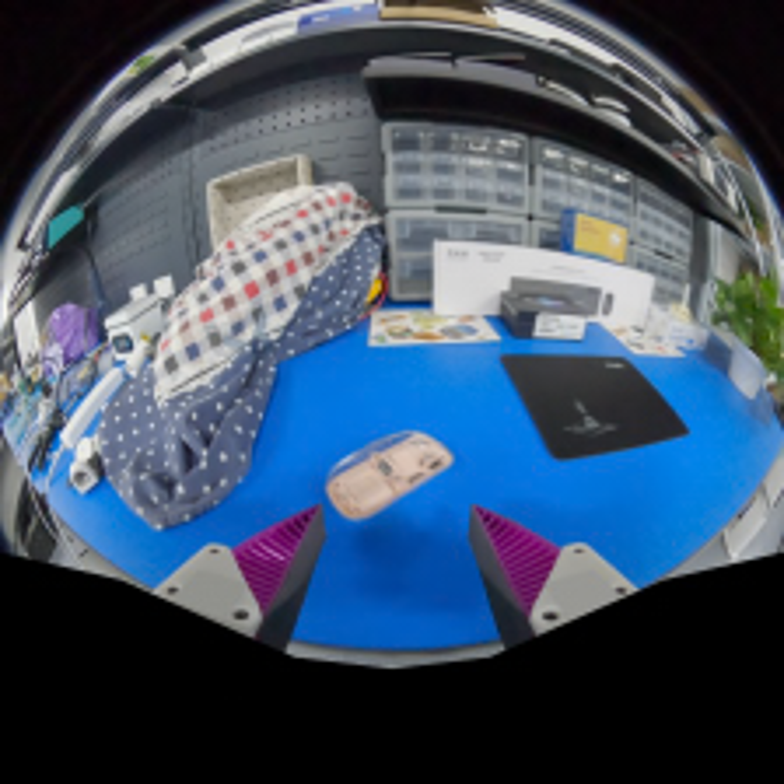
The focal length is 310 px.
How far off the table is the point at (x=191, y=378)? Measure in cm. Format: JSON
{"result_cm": 4.8}
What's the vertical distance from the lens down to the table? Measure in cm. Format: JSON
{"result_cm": 21.3}
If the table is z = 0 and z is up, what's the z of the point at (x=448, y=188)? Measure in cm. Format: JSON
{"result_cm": 25.1}
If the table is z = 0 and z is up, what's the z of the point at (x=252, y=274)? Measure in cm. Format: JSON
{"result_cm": 14.3}
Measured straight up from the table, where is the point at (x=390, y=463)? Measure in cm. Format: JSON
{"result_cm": 2.0}
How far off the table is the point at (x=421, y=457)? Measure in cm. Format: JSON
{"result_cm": 1.7}
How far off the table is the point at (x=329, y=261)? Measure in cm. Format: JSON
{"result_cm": 12.8}
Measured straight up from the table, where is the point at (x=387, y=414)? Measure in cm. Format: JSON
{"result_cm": 0.0}
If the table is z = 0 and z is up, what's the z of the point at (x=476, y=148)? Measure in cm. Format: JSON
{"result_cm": 34.3}
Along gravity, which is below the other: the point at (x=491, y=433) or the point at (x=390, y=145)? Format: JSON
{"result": "point at (x=491, y=433)"}
